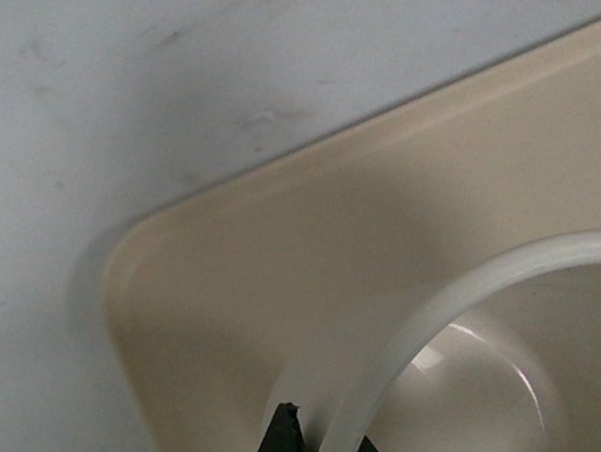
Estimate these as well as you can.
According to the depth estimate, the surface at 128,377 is 228 mm from the camera.
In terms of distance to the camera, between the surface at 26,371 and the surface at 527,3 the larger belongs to the surface at 527,3.
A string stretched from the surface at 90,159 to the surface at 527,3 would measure 215 mm.
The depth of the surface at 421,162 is 269 mm.
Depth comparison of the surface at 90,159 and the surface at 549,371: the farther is the surface at 90,159.
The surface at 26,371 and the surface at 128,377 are 41 mm apart.
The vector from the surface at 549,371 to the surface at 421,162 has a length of 128 mm.
